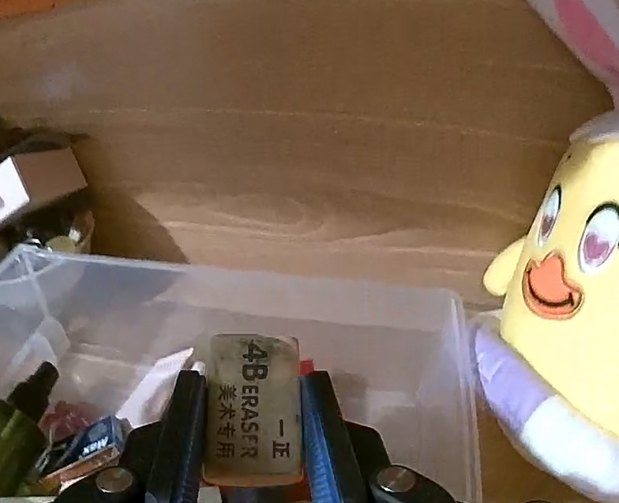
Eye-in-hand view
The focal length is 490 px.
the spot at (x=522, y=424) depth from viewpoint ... 17.3 centimeters
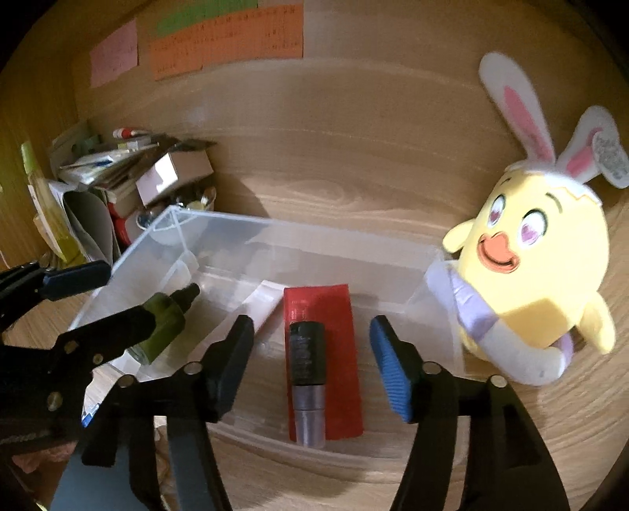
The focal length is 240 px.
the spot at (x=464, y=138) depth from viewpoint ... 18.2 centimeters
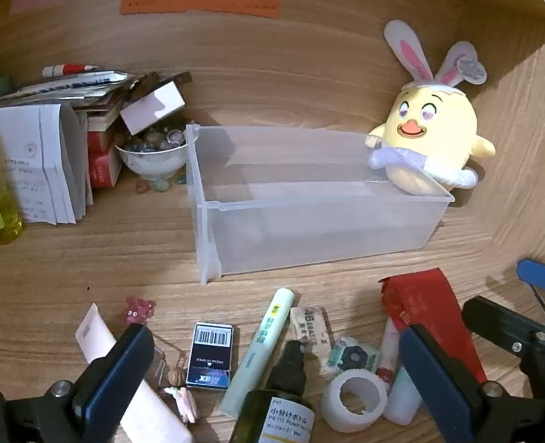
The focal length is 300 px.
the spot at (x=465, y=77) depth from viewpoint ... 34.1 centimeters
